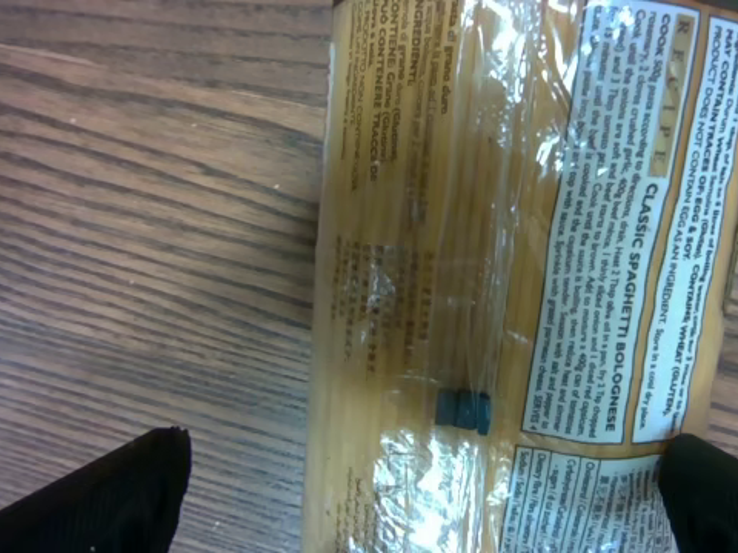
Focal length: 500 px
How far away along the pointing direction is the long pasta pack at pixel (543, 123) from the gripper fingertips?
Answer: about 0.011 m
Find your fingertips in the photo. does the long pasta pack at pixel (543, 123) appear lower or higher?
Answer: higher
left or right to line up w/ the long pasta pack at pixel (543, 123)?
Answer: right
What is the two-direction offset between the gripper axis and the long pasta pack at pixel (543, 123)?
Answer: right 0.019 m, up 0.060 m
